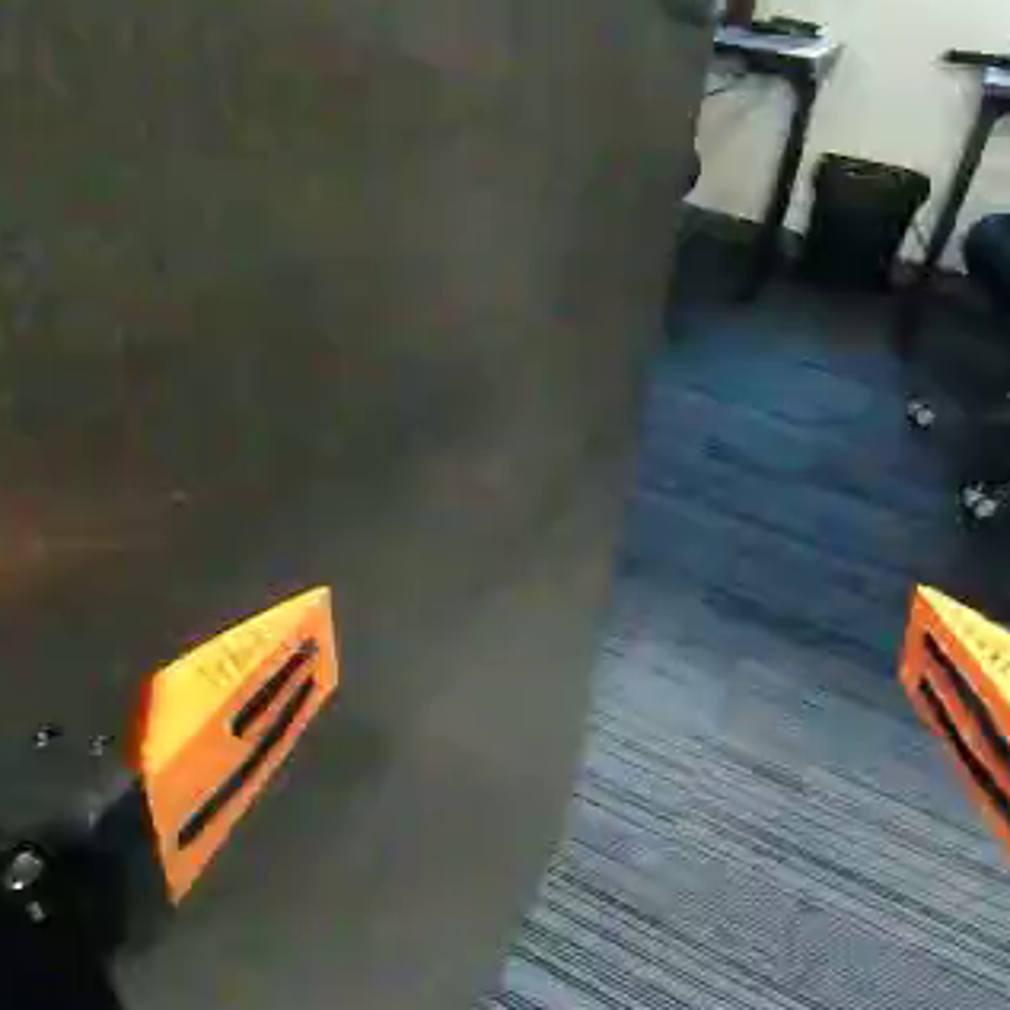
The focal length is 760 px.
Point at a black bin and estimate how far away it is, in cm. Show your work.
Location: (868, 199)
Opposite edges: (851, 286), (875, 164)
Span in the image = sqrt((875 - 851)^2 + (286 - 164)^2) = 124 px
Actual span ≈ 40.0 cm
Depth = focal length * actual span / span in the image = 760 * 40.0 / 124 = 245.2 cm
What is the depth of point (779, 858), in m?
0.990
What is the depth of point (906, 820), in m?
1.054
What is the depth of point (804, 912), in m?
0.938
